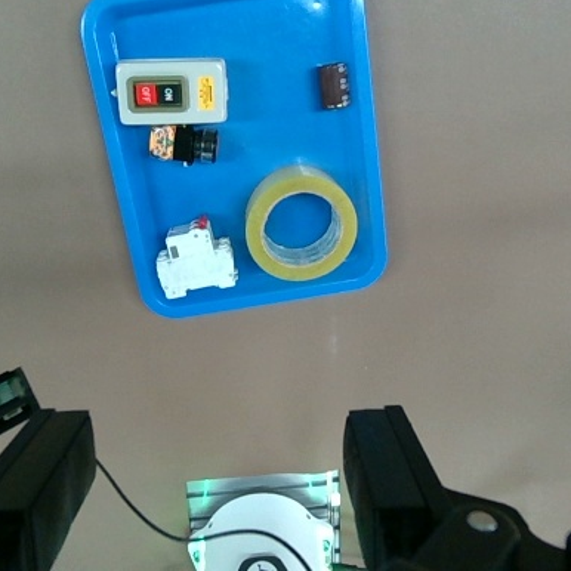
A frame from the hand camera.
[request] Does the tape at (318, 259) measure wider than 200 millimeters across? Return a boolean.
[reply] false
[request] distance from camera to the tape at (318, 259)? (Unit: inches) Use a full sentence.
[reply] The camera is separated from the tape at (318, 259) by 23.2 inches.
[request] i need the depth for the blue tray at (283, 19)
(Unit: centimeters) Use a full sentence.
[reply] The distance from the camera to the blue tray at (283, 19) is 55.5 centimeters.
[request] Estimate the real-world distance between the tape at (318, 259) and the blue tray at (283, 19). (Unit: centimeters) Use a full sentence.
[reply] The distance from the tape at (318, 259) to the blue tray at (283, 19) is 24.0 centimeters.
